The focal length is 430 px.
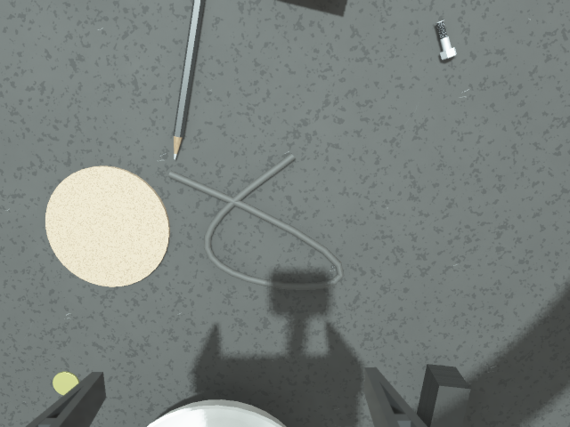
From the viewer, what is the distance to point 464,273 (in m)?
0.36

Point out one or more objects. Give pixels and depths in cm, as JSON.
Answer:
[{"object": "pencil", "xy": [187, 73], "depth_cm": 31.6}, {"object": "bolt", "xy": [445, 42], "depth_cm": 31.3}, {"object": "coaster", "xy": [107, 226], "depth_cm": 34.6}, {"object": "coin", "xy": [64, 382], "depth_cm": 38.2}, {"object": "block", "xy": [443, 397], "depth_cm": 35.4}]

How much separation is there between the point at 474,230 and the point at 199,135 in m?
0.23

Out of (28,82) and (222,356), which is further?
(222,356)

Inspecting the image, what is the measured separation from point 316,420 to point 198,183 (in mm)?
239

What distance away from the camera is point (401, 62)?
0.32m

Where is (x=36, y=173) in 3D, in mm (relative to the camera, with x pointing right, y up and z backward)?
(-200, 33, -340)

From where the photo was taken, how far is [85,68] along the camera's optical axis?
1.054 ft

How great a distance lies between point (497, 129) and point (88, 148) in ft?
1.03

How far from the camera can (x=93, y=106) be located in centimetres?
32.8

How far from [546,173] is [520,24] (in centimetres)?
11.2

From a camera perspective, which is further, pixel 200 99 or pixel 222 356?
pixel 222 356

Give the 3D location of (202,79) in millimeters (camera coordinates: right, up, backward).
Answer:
(-62, 101, -324)

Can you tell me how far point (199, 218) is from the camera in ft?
1.15

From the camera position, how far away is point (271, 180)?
0.34 meters

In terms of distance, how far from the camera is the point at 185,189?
34.4 cm

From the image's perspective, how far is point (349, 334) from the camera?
37.4 cm
